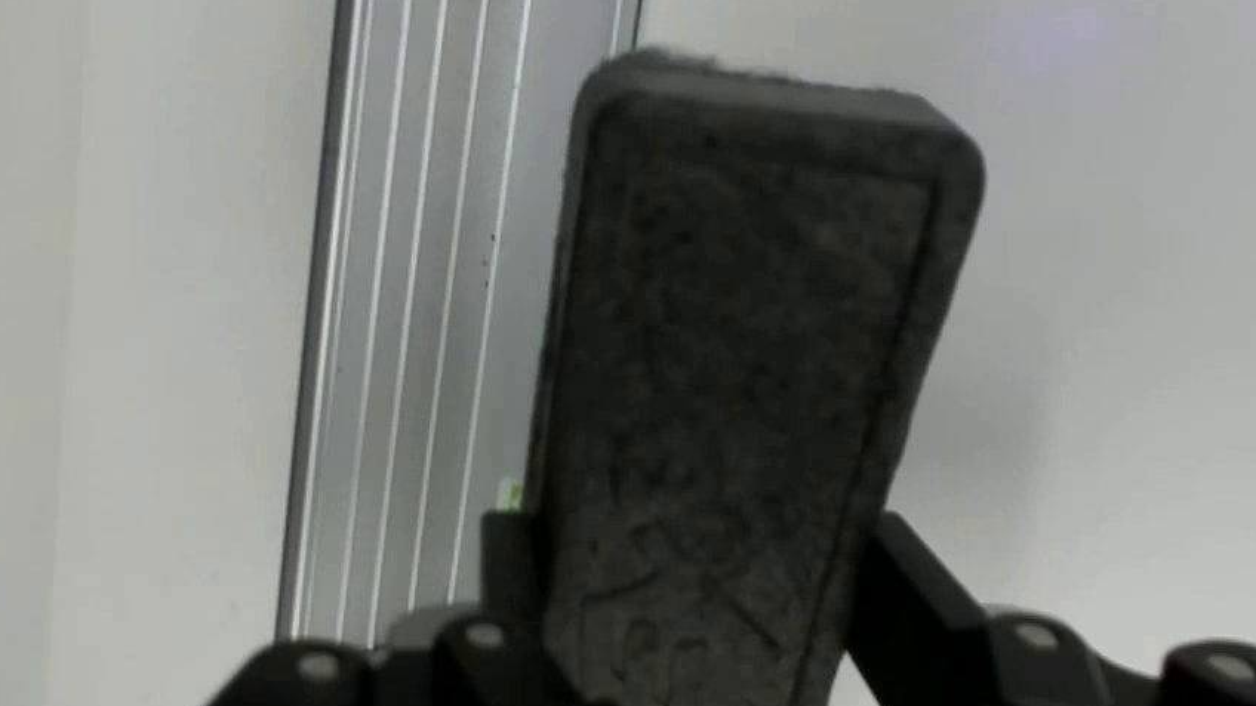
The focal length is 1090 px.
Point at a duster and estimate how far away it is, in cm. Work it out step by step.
Position in the image: (747, 338)
Edges: (537, 409), (894, 468)
Size in pixels = √((894 - 537)² + (468 - 409)²) = 362 px
Actual size ≈ 5.2 cm
Depth = focal length × actual size / size in pixels = 1090 × 5.2 / 362 = 15.7 cm
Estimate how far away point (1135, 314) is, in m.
0.234
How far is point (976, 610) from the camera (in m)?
0.133
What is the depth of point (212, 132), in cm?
38.8
